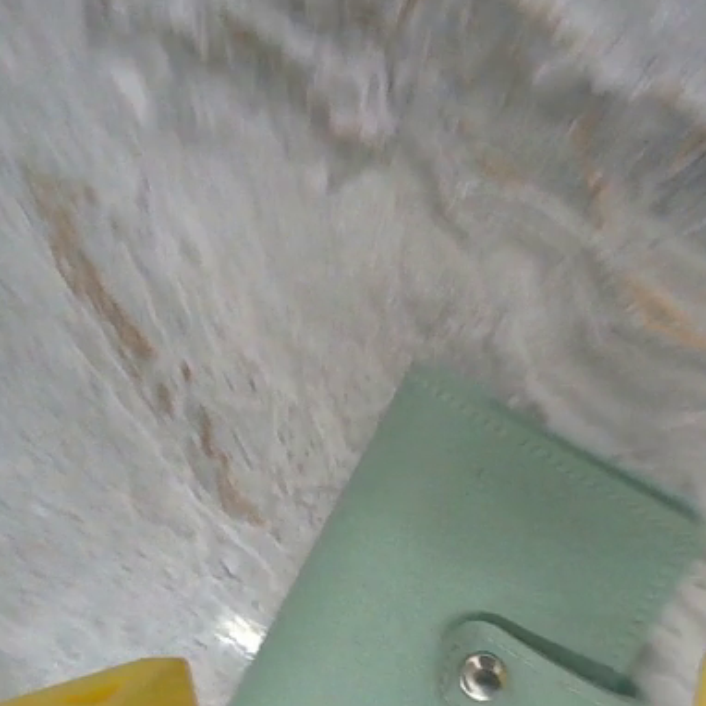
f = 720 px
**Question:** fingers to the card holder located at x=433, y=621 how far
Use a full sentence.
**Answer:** The gap from the gripper tips to the card holder located at x=433, y=621 is around 6.4 cm.

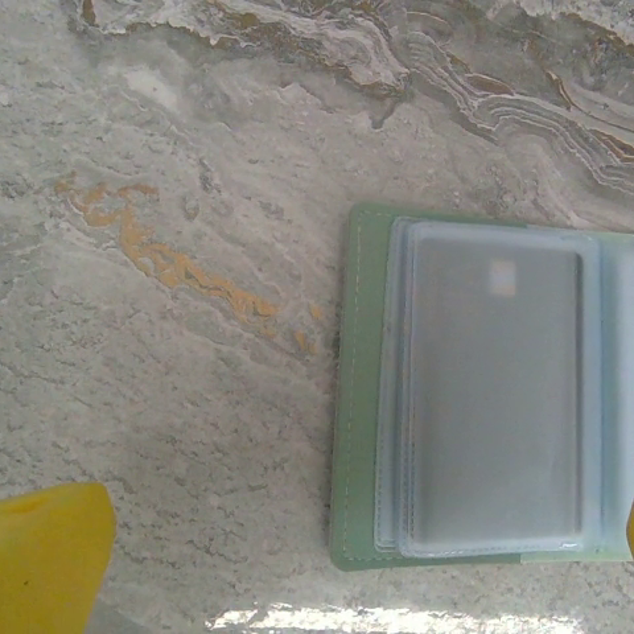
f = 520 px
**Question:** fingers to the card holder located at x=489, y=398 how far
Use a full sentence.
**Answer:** The gap from the gripper tips to the card holder located at x=489, y=398 is around 7.8 cm.

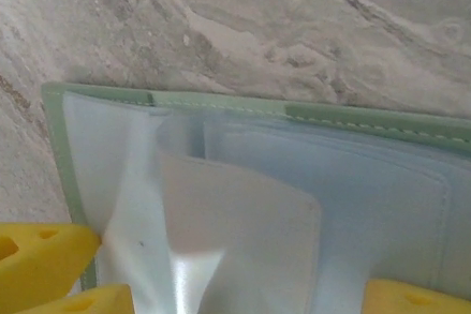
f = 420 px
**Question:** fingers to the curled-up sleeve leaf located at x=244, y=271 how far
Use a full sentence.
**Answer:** The gap from the gripper tips to the curled-up sleeve leaf located at x=244, y=271 is around 2.3 cm.

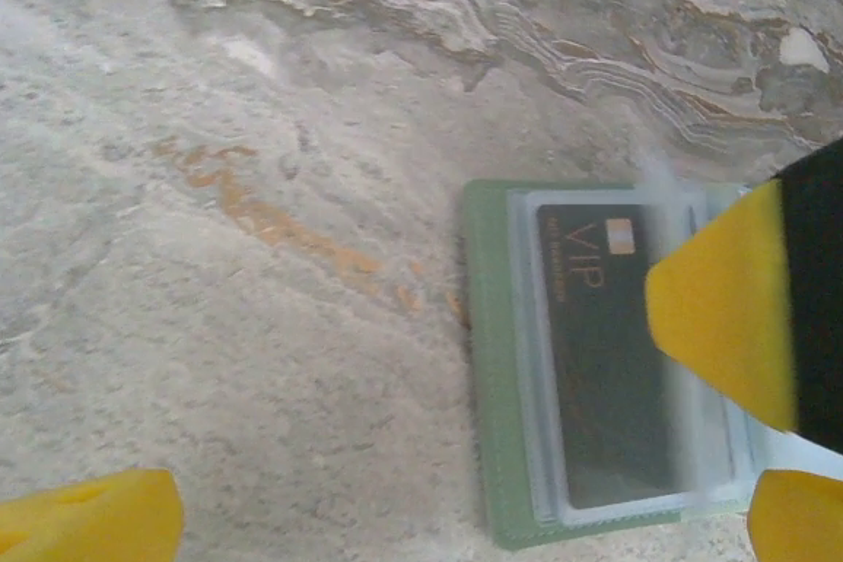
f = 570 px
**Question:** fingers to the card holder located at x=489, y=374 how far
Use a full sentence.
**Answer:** The gap from the gripper tips to the card holder located at x=489, y=374 is around 7.0 cm.

